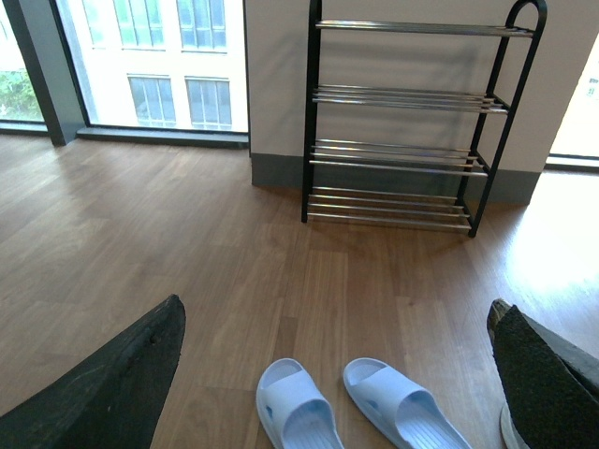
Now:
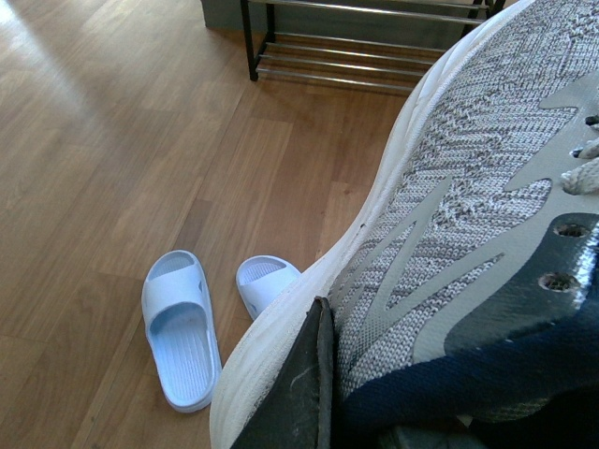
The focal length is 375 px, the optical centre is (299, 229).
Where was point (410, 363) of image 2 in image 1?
moved
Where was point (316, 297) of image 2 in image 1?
moved
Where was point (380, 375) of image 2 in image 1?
on the gripper
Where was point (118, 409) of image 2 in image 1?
out of view
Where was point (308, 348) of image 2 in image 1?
on the gripper
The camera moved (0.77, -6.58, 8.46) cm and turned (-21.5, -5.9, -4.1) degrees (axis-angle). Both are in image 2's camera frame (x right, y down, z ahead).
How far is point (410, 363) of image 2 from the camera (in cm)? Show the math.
Same point in image 1: it moved, so can't triangulate
Depth ~ 6.3 cm
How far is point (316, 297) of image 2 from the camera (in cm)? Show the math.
Same point in image 1: it moved, so can't triangulate
Depth ~ 9.5 cm
